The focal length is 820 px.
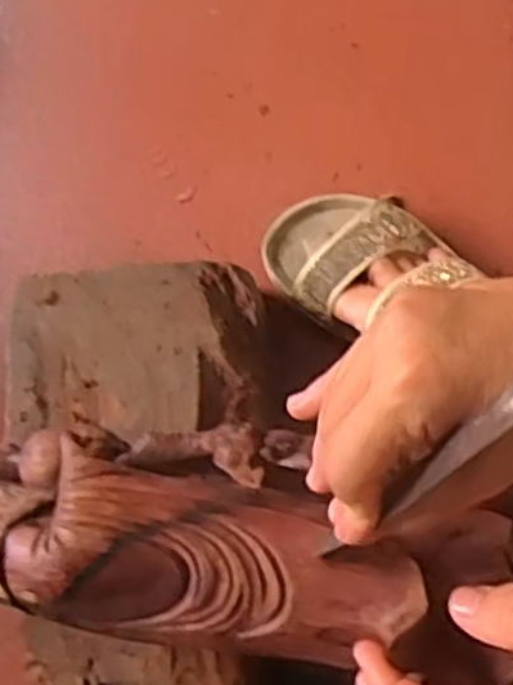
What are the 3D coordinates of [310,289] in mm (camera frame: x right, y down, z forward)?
(33, -34, 500)

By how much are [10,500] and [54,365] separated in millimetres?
91

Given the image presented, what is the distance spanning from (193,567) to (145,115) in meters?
0.333

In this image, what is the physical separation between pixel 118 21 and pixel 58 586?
1.312ft

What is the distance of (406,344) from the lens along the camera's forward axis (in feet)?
0.905

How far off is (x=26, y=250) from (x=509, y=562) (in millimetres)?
383

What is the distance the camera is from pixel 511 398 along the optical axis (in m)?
0.247

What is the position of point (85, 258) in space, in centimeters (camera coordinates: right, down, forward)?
(-11.3, -6.0, 58.1)

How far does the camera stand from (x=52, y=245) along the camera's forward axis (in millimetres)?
586

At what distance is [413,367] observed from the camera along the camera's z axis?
0.891 ft

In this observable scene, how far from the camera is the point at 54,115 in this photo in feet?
1.940

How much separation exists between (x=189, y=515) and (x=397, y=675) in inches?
4.18

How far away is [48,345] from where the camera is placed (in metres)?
0.479

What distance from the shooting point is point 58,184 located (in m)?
0.587

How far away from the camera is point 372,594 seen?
1.163 feet

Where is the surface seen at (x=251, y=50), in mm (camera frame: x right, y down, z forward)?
(-4, -209, 575)

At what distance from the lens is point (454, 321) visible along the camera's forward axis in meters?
0.285

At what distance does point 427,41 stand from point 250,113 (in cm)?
13.9
